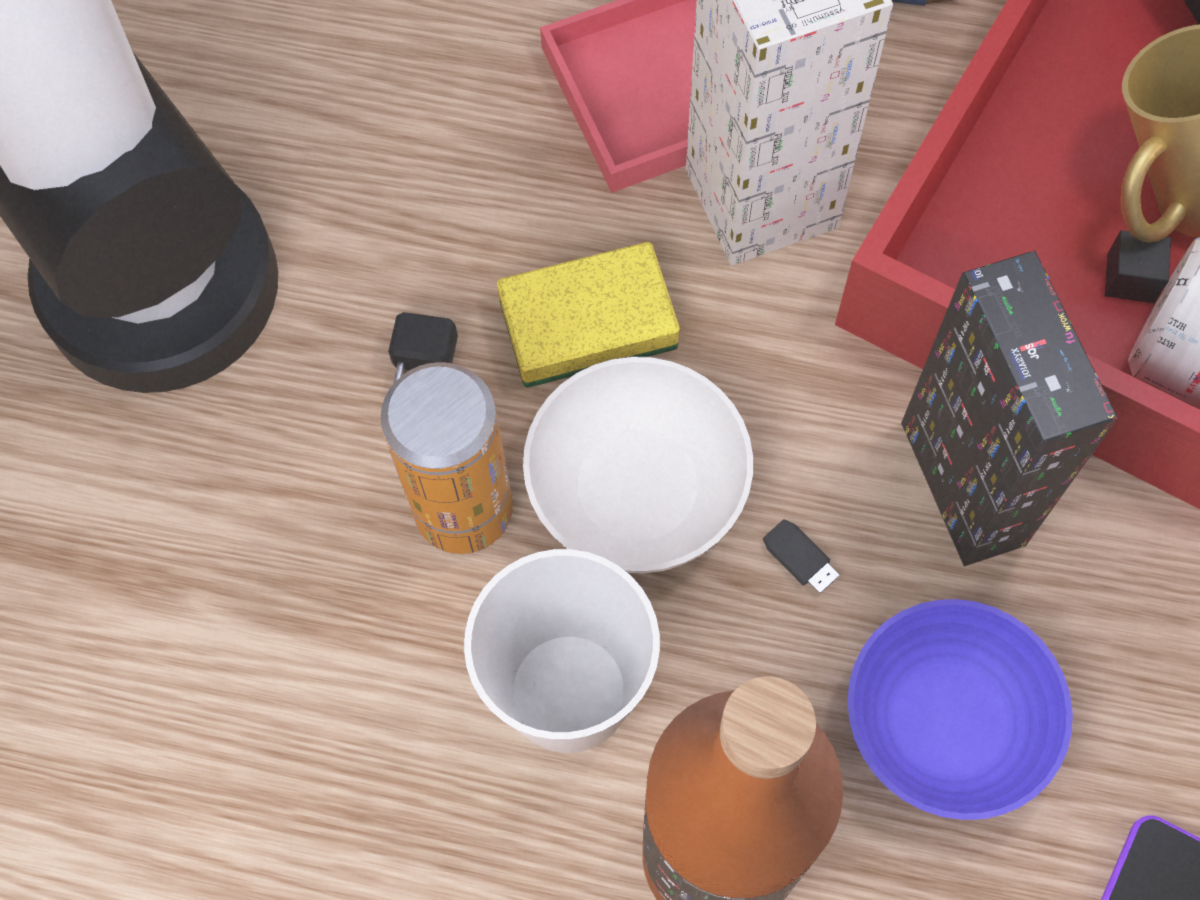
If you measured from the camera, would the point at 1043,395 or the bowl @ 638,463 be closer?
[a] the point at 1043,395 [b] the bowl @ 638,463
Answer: [a] the point at 1043,395
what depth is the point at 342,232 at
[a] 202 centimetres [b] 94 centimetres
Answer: [b] 94 centimetres
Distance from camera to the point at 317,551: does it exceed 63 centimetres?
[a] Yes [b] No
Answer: [a] Yes
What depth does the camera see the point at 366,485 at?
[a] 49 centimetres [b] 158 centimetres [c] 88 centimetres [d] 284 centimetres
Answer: [c] 88 centimetres
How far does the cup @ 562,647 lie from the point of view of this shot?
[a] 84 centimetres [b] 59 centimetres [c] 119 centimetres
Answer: [a] 84 centimetres
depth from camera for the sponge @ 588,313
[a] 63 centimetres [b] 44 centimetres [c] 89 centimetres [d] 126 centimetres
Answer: [c] 89 centimetres
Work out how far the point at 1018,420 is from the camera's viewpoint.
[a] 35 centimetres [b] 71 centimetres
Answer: [b] 71 centimetres
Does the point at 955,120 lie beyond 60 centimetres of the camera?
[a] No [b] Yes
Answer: [b] Yes
